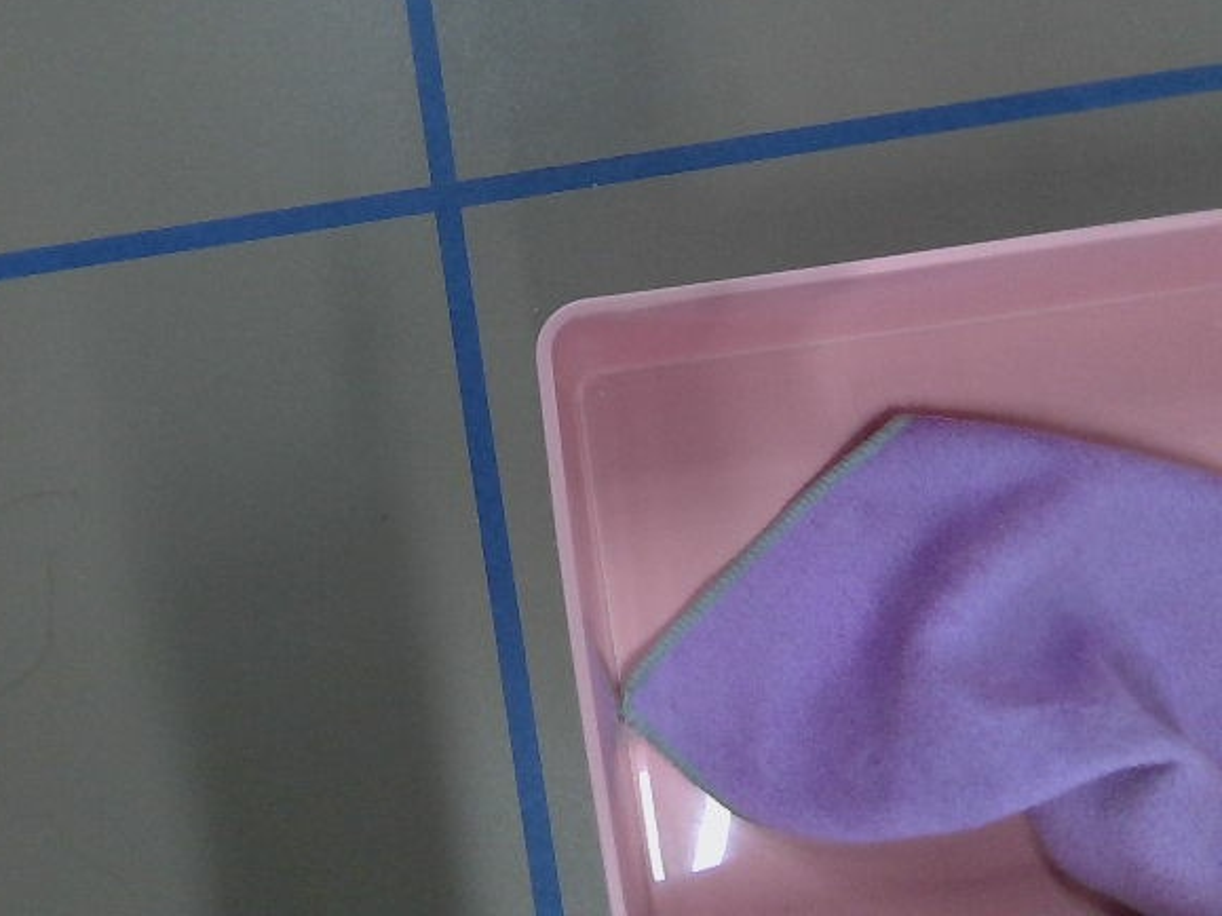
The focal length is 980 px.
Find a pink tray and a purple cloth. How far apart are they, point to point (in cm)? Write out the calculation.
Pink tray: pixel (695, 399), depth ≈ 36.3 cm
Purple cloth: pixel (965, 636), depth ≈ 33.2 cm
Offset in the image plane ≈ 11.9 cm
Depth offset = 36.3 − 33.2 = 3.1 cm
Distance = √(offset in the image plane² + depth offset²) = √(11.9² + 3.1²) = 12.3 cm
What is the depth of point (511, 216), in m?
0.373
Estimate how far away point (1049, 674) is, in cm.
32.1
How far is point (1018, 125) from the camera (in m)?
0.370
